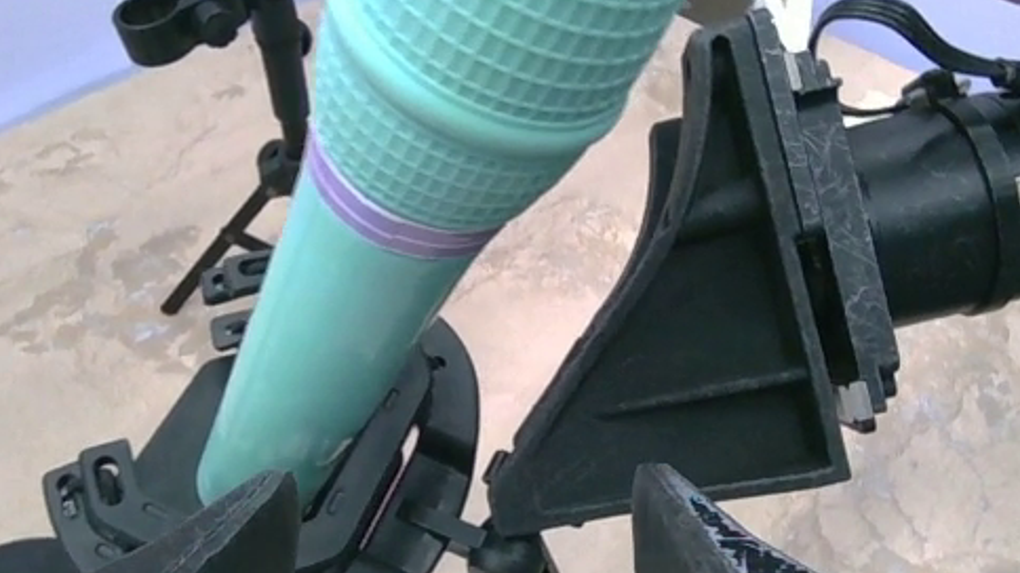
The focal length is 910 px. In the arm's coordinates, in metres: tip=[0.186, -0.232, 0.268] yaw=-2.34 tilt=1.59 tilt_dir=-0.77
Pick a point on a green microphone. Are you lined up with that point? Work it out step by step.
Green microphone: at (496, 49)
Where the gripper would land if lowered vertically: below the picture
Error right in the picture ≈ 0.004 m
Error up in the picture ≈ 0.008 m
Picture right, in the arm's axes = (cos(yaw), sin(yaw)) = (cos(-2.34), sin(-2.34)) = (-0.696, -0.718)
Picture up, in the arm's axes = (-sin(yaw), cos(yaw)) = (0.718, -0.696)
Move = error right · picture right + error up · picture up = 0.004 · (-0.696, -0.718) + 0.008 · (0.718, -0.696) = (0.003, -0.008) m
New position = tip + move = (0.186, -0.232) + (0.003, -0.008) = (0.189, -0.240) m
Length of the move = √(0.003² + (-0.008)²) = 0.009 m
Lined up (within 0.02 m)? 0.009 < 0.02, so yes
